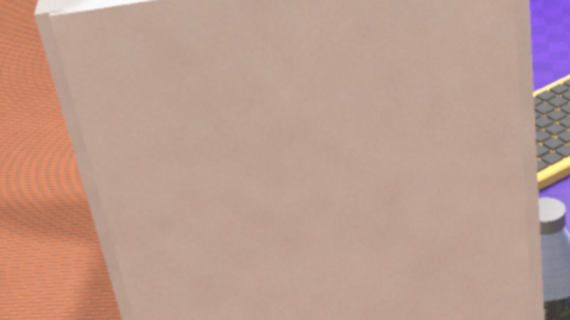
dist the spot at pixel (42,97) to the spot at pixel (361,162) (cm)?
Around 223.3 cm
Depth estimate for the spot at pixel (298,146), please. In cm, please.
Around 71.3 cm
What distance separates the spot at pixel (42,97) from the camera (cm)?
Around 286.7 cm
please estimate depth for the spot at pixel (331,45)
In cm, please.
Around 67.9 cm
Say the depth of the spot at pixel (428,28). In cm, please.
Around 67.5 cm
What's the distance to the spot at pixel (327,201) from the camera position (cm)?
Around 73.5 cm
From the spot at pixel (428,28), how far is the spot at pixel (382,178) (cm)?
Around 9.8 cm
